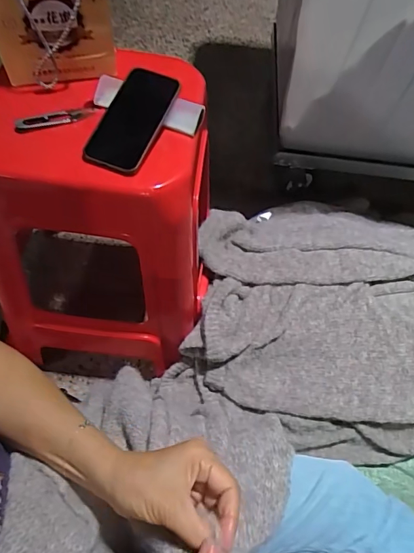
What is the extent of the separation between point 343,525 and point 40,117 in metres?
0.640

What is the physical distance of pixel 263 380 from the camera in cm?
79.9

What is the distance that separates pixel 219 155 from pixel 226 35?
0.497 metres

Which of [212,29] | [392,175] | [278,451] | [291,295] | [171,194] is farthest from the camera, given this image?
[212,29]

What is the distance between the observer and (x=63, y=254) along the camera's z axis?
39.35 inches

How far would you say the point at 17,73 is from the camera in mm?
599

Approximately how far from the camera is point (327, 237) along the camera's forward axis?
88.4cm

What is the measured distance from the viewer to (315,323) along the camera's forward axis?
0.817 m

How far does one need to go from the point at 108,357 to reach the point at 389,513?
0.591 m

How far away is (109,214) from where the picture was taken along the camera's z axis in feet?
1.919

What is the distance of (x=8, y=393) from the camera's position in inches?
15.68

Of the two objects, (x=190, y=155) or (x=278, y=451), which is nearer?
(x=278, y=451)

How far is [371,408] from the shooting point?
78.2 centimetres

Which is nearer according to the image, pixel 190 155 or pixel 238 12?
pixel 190 155

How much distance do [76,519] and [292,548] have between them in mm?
282

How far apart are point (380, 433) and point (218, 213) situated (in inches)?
21.61

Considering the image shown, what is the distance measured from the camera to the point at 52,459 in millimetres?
386

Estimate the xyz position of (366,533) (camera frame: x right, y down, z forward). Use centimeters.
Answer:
(19.8, 31.8, 51.7)

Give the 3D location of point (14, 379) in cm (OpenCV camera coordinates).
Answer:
(-18.0, 9.6, 40.5)

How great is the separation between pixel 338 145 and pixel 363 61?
8.39 inches

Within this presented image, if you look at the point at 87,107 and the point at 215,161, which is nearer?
the point at 87,107

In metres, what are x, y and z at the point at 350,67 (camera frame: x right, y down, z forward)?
(0.283, -0.408, 0.864)

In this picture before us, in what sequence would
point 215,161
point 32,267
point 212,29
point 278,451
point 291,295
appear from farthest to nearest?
1. point 212,29
2. point 215,161
3. point 32,267
4. point 291,295
5. point 278,451
